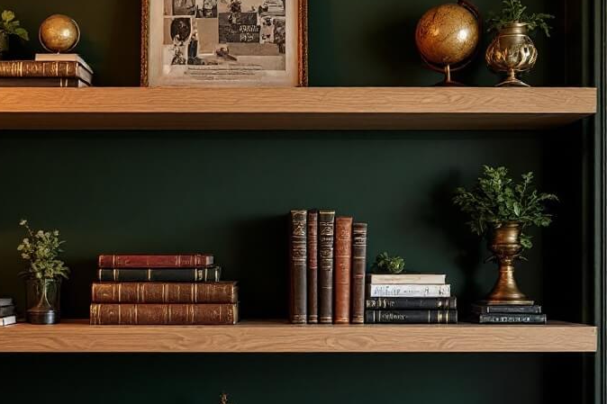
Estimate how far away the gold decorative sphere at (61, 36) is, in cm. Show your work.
Edges: (38, 34), (80, 34)
True size ≈ 10.6 cm
Size in pixels = 80 - 38 = 42 px
Focal length ≈ 1040 px
Distance from the camera = focal length × true size / size in pixels = 1040 × 10.6 / 42 = 262.5 cm
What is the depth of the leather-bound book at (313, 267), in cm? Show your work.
Edges: (313, 210), (312, 323)
True size ≈ 28.5 cm
Size in pixels = √((313 - 312)² + (323 - 210)²) = 113 px
Distance from the camera = focal length × true size / size in pixels = 1040 × 28.5 / 113 = 262.3 cm
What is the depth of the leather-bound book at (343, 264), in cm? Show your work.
Edges: (344, 216), (341, 324)
True size ≈ 27.2 cm
Size in pixels = √((344 - 341)² + (324 - 216)²) = 108 px
Distance from the camera = focal length × true size / size in pixels = 1040 × 27.2 / 108 = 261.9 cm
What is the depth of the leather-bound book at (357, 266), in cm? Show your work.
Edges: (360, 222), (357, 324)
True size ≈ 25.7 cm
Size in pixels = √((360 - 357)² + (324 - 222)²) = 102 px
Distance from the camera = focal length × true size / size in pixels = 1040 × 25.7 / 102 = 262.0 cm
